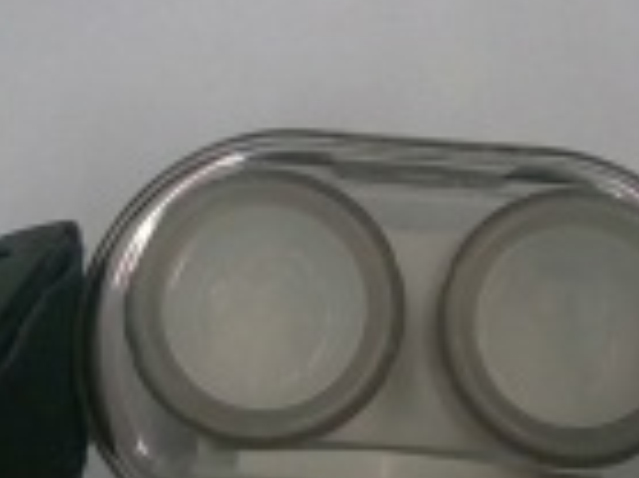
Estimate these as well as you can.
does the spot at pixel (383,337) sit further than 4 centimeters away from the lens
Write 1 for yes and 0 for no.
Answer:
1
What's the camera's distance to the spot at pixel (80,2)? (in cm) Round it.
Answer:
The camera is 14 centimeters from the spot at pixel (80,2).
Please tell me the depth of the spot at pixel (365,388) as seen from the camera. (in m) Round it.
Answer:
Close to 0.08 meters.
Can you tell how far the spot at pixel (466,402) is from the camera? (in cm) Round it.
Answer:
9 centimeters from the camera.
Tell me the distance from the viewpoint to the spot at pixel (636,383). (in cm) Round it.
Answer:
Looks like 9 centimeters.
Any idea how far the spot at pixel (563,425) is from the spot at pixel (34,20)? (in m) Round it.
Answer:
Looks like 0.10 meters.
